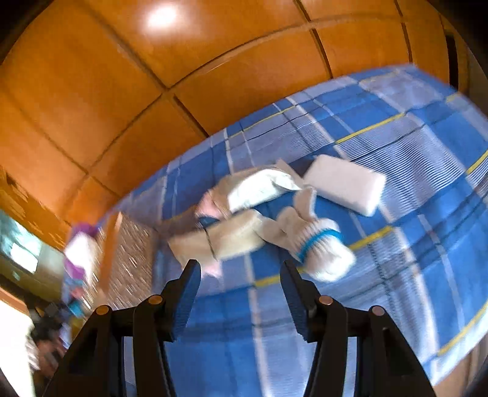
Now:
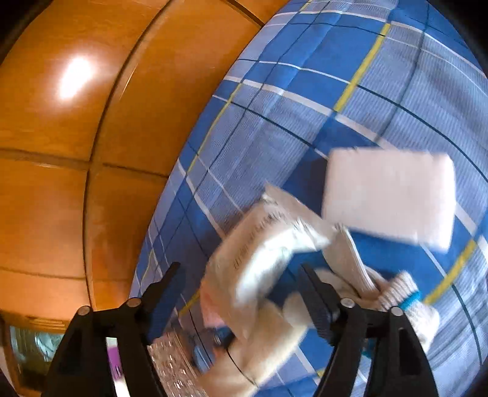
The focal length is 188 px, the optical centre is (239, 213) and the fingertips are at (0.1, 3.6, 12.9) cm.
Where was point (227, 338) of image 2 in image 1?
[208, 224]
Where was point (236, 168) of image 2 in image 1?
[264, 147]
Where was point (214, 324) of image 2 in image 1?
[203, 213]
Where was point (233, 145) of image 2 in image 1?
[269, 135]
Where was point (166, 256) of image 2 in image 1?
[177, 181]
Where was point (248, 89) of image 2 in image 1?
[297, 111]
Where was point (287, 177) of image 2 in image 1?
[291, 160]
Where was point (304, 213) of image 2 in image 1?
[292, 174]
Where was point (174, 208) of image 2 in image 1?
[204, 154]
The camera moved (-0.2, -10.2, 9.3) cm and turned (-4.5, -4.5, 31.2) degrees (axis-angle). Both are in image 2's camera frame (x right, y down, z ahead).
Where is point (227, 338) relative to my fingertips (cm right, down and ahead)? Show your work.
Same point in image 1: (208, 224)
Lens distortion: too large to triangulate
Depth by eye: about 14.0 cm
Right of the camera: about -1.1 cm
Down from the camera: about 11.1 cm
Offset = (right, down, depth) - fingertips = (-1.1, 11.1, 14.0) - (0.1, 3.6, 12.9) = (-1.2, 7.5, 1.1) cm
Is that point where the fingertips would close? no
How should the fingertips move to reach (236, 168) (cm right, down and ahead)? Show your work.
Same point in image 1: (264, 147)
Lens distortion: too large to triangulate
Depth by eye: about 21.4 cm
Right of the camera: about -0.4 cm
Down from the camera: about -5.3 cm
Offset = (right, down, depth) - fingertips = (-0.4, -5.3, 21.4) - (0.1, 3.6, 12.9) = (-0.5, -8.9, 8.5) cm
Is that point where the fingertips would close? no
